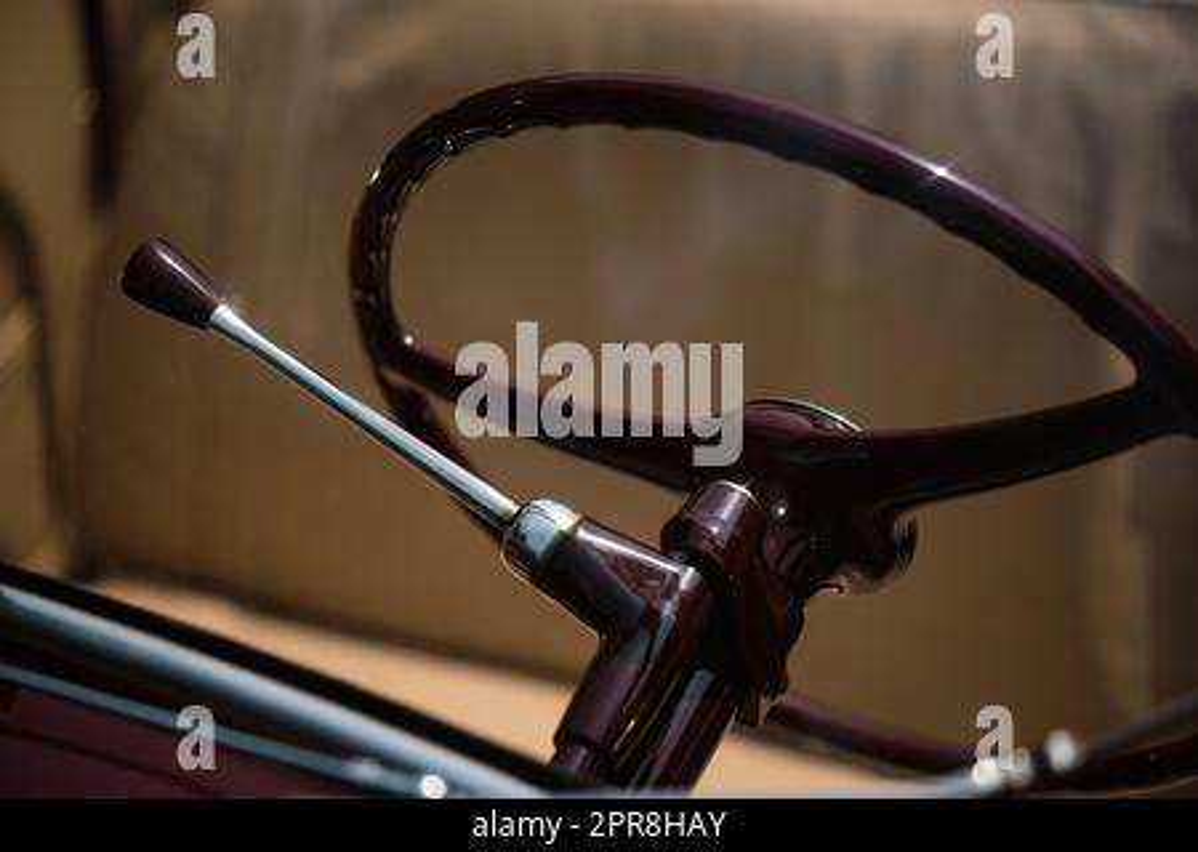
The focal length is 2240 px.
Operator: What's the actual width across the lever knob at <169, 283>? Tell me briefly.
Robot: The width of the lever knob at <169, 283> is 23 mm.
